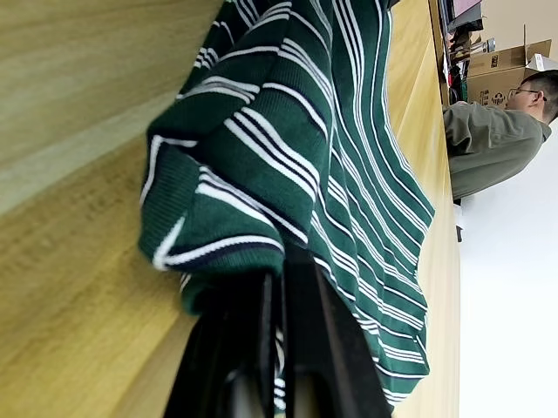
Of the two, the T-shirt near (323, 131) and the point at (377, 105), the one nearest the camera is the T-shirt near (323, 131).
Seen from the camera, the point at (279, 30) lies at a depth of 10.5 centimetres.
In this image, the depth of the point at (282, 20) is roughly 10.6 centimetres.
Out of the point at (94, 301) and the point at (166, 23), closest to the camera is the point at (94, 301).
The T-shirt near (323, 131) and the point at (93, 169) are 7.9 centimetres apart.
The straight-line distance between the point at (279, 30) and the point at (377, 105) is 13.3 centimetres.
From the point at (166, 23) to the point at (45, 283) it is 9.3 centimetres.
